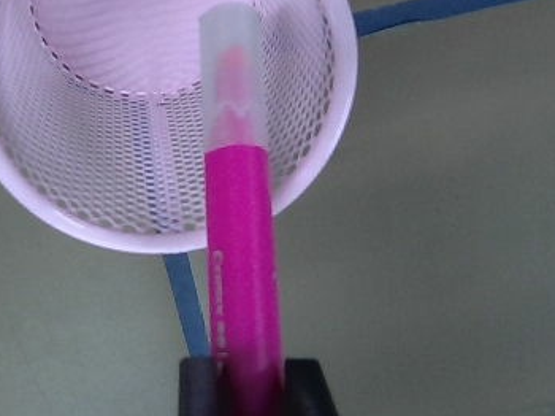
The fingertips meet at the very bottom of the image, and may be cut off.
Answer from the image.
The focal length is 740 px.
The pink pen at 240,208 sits 0.04 m from the gripper's fingertips.
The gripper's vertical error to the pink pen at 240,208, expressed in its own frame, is 0.04 m up.
